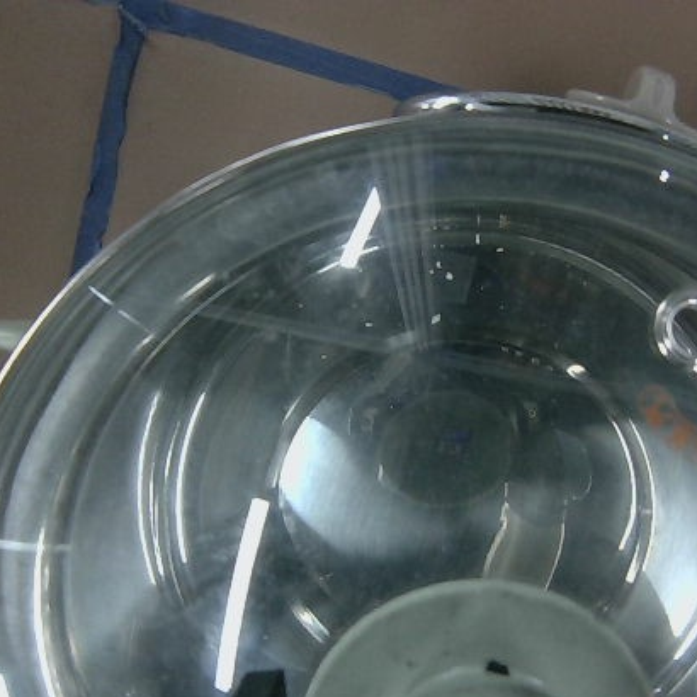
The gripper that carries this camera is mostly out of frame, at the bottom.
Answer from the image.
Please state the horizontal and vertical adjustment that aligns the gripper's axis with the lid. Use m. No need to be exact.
0.05 right and 0.03 up
